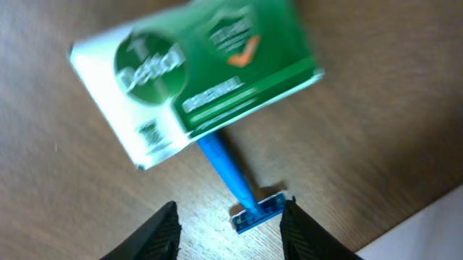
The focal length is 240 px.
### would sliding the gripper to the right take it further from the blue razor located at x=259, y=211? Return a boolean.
false

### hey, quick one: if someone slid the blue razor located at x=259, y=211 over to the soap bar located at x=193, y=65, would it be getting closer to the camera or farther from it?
closer

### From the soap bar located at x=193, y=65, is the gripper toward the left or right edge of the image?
right

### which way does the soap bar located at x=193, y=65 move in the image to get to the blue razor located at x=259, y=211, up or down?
down

